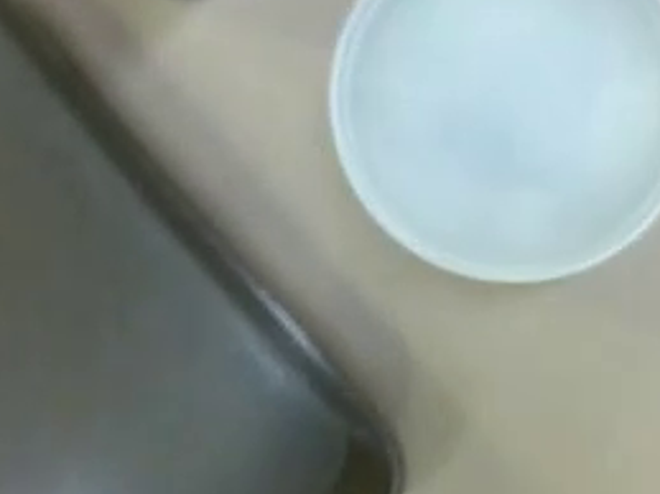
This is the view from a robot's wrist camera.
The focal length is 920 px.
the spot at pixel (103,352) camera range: 0.336 m.
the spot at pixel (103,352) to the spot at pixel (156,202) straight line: 0.060 m.
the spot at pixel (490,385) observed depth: 0.335 m.
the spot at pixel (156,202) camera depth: 0.328 m.
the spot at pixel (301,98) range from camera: 0.324 m.
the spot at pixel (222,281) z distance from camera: 0.331 m.
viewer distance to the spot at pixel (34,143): 0.330 m.
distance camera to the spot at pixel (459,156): 0.295 m.
